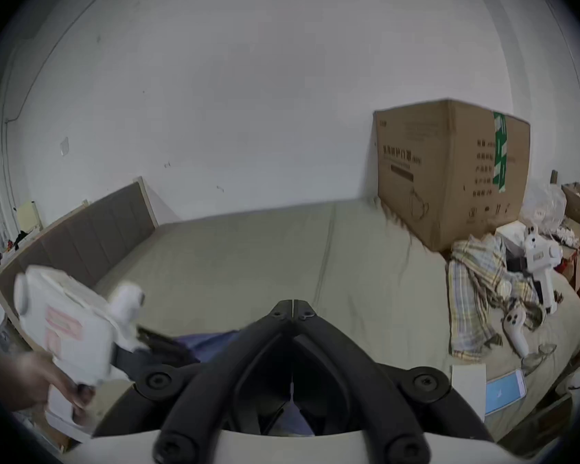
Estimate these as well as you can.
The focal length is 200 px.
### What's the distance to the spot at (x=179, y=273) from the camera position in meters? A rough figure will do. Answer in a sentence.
The estimated depth of the spot at (x=179, y=273) from the camera is 0.66 meters.

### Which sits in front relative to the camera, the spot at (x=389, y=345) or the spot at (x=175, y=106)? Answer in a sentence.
Comparing how far the spot at (x=389, y=345) and the spot at (x=175, y=106) are from the camera, the nearer is the spot at (x=389, y=345).

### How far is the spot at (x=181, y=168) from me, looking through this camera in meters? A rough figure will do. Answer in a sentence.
The camera is separated from the spot at (x=181, y=168) by 1.04 meters.

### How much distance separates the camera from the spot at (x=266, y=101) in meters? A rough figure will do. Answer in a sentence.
From the lens, the spot at (x=266, y=101) is about 0.85 meters away.

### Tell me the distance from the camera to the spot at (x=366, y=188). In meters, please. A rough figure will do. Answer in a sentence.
The camera is separated from the spot at (x=366, y=188) by 1.05 meters.

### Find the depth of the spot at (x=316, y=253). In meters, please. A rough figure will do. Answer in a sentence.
Looking through the camera, the spot at (x=316, y=253) is about 0.66 meters away.

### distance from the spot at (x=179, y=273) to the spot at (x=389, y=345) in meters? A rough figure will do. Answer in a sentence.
Taking depth into account, the spot at (x=179, y=273) and the spot at (x=389, y=345) are 0.71 meters apart.

